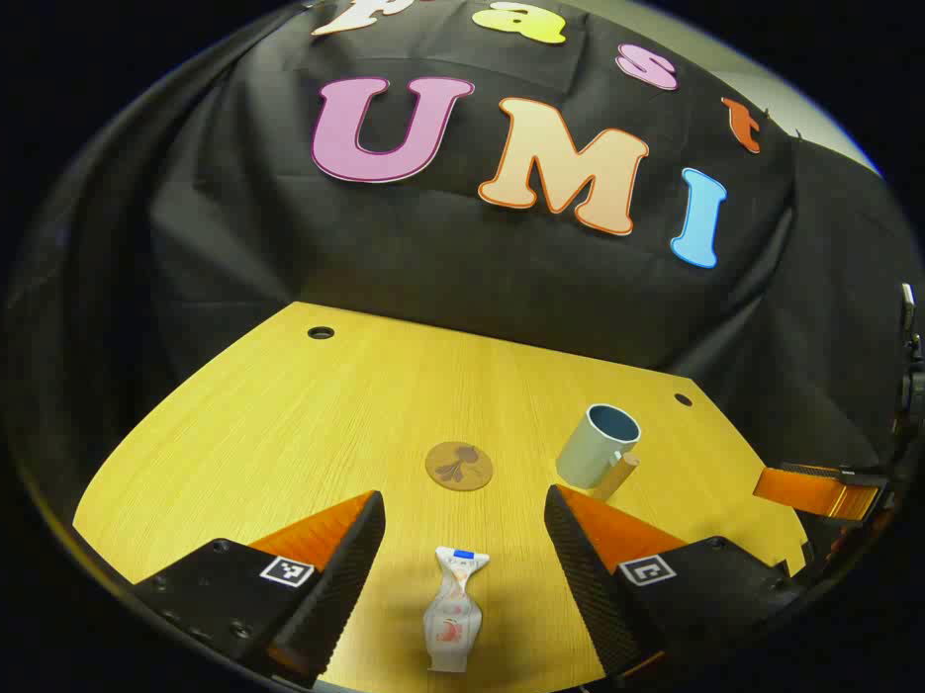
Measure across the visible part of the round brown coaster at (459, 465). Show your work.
Physical size ~ 8.2 cm
Opposite edges: (424, 467), (493, 467)
Apparent size = 493 - 424 = 69 px
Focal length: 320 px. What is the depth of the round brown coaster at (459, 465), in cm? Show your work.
Distance from the camera = focal length * physical size / apparent size = 320 * 8.2 / 69 = 38.0 cm
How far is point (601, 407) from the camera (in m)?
0.357
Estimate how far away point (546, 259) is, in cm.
59.7
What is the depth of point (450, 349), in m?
0.613
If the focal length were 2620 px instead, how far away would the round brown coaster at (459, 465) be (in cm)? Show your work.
Distance from the camera = focal length * physical size / apparent size = 2620 * 8.2 / 69 = 311.4 cm
